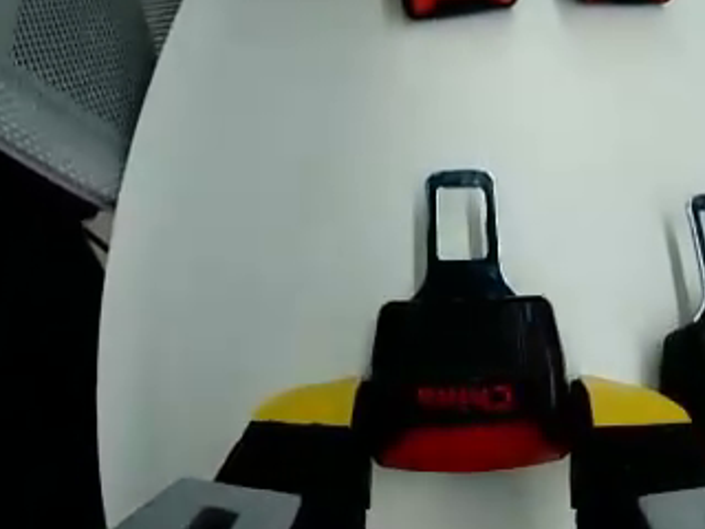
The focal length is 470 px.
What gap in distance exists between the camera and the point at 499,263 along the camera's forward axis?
138 mm

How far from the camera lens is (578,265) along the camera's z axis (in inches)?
5.23

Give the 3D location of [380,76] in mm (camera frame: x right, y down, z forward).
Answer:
(9, -73, 172)

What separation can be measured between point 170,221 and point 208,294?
3.5 centimetres

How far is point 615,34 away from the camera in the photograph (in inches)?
6.22

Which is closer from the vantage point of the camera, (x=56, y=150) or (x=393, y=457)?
(x=393, y=457)

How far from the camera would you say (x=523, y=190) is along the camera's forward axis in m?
0.145

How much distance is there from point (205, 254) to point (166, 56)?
113mm

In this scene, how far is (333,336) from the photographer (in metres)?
0.142

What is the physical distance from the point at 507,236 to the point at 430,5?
0.102 m

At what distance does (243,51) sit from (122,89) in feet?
0.233

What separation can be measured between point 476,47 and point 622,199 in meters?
0.085

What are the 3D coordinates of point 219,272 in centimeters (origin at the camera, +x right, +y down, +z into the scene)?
(-4.6, 0.4, 15.7)

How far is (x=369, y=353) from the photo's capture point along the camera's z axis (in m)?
0.138

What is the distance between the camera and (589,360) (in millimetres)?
123

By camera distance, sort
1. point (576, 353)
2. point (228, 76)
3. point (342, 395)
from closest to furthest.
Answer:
point (342, 395)
point (576, 353)
point (228, 76)

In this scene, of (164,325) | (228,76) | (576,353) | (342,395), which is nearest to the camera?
(342,395)

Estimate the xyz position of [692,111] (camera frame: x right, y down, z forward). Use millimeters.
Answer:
(131, -57, 139)

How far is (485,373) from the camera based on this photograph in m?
0.110

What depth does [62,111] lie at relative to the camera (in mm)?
170

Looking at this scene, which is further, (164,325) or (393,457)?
(164,325)

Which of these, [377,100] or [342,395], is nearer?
[342,395]
